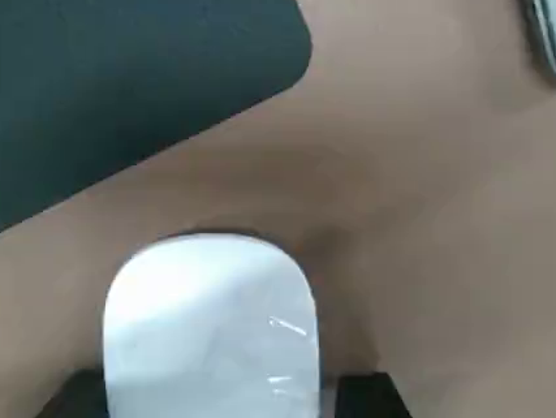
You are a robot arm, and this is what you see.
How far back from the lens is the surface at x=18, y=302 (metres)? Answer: 0.146 m, roughly.
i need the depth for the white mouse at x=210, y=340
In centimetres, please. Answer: That's 13.4 cm.
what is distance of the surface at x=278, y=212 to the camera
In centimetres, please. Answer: 14.2 cm or so.
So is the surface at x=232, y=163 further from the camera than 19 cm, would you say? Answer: No.
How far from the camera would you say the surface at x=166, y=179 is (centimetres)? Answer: Depth: 13.8 cm.
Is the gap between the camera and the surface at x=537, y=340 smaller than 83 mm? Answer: No.
